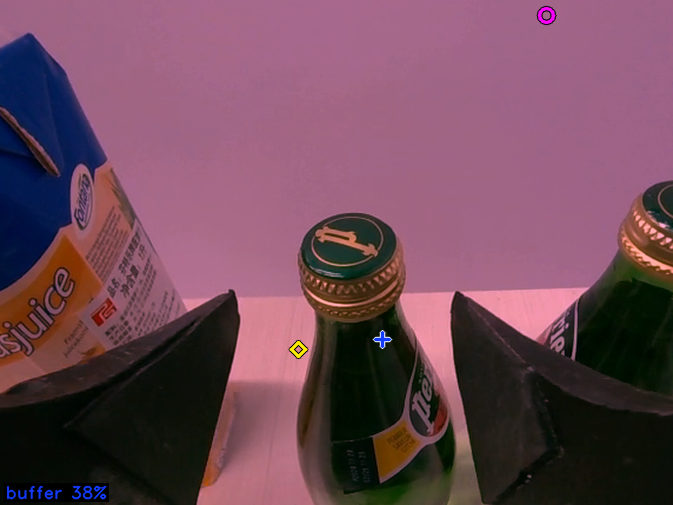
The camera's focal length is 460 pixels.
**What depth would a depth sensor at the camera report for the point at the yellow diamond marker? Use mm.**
About 319 mm from the camera.

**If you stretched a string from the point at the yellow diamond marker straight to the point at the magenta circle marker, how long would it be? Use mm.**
~343 mm

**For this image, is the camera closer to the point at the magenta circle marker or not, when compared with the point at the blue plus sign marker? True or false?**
false

